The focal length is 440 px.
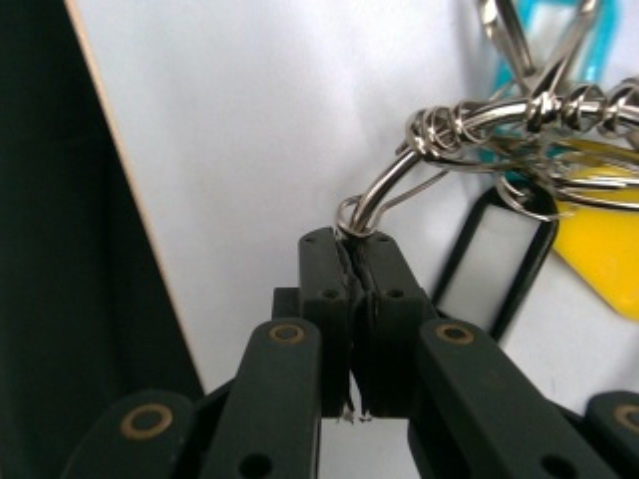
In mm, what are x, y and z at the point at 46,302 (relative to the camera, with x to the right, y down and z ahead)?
(-131, 30, 204)

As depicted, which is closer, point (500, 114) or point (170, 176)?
point (500, 114)

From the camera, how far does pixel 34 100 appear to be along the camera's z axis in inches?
7.49

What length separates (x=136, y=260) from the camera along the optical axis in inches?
7.80

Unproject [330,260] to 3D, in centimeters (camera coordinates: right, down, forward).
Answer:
(0.2, 0.4, 8.7)

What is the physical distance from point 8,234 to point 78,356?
0.07m

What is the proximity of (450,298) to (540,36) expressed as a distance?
0.06 metres

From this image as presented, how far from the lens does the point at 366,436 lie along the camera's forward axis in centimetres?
12.3

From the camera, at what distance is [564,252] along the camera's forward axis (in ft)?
0.35

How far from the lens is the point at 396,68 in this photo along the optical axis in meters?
0.11

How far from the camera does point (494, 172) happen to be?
8.3 cm

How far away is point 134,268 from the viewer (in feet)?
0.65

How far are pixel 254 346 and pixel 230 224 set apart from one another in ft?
0.19

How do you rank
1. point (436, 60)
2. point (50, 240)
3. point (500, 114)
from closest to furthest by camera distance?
1. point (500, 114)
2. point (436, 60)
3. point (50, 240)

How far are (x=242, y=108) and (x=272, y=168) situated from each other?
0.058 ft

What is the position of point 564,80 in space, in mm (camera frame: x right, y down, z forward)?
(42, -27, 75)

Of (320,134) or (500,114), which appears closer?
(500,114)

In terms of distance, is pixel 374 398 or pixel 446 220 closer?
pixel 374 398

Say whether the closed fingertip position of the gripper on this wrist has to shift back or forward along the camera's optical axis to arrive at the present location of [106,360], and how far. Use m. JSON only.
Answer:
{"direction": "forward", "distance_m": 0.093}

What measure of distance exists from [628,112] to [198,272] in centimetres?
10.5

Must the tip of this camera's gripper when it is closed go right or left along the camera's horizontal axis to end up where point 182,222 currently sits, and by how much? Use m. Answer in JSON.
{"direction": "left", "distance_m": 0.044}

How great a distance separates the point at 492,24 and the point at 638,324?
3.33 inches

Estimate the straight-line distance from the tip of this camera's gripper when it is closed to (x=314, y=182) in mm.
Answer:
23

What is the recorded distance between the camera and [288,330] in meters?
0.07

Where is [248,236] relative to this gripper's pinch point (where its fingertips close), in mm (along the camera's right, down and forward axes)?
(-25, -7, 8)

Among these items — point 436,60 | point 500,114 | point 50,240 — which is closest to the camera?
point 500,114

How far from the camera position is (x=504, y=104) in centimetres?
7.5
